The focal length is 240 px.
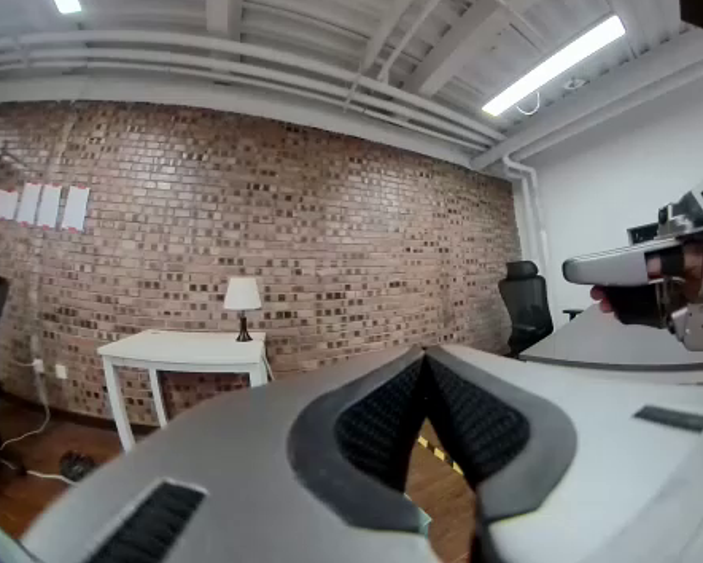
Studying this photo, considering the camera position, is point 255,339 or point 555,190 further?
point 555,190

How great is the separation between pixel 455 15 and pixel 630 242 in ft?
8.085

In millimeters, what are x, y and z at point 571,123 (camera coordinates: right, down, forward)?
(1871, -1318, 1202)

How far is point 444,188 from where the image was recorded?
210.5cm

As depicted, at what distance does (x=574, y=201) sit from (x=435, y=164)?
1.574 meters

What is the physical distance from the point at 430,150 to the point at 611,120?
77.63 inches

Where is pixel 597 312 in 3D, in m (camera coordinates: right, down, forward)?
(1.341, 0.260, 0.929)

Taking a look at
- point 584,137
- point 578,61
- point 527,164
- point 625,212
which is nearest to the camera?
point 578,61

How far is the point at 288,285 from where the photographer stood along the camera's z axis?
1.674 metres

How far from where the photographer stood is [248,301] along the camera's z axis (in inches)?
51.53

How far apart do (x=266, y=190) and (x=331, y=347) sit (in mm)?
1193

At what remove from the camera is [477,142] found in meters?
1.985

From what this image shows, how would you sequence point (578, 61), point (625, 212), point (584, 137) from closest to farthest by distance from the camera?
point (578, 61)
point (625, 212)
point (584, 137)

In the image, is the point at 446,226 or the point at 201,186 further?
the point at 446,226

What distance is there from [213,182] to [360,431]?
1.843 meters

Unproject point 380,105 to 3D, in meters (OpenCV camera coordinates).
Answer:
(0.170, -1.333, 1.511)

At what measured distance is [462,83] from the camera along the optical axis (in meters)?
1.524

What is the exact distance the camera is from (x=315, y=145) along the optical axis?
170.5 centimetres

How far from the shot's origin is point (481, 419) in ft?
0.235

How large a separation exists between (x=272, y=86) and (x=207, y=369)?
1759 millimetres

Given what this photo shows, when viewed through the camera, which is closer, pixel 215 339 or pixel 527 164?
pixel 215 339

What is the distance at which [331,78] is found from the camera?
5.195 ft

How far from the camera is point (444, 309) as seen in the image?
2073mm
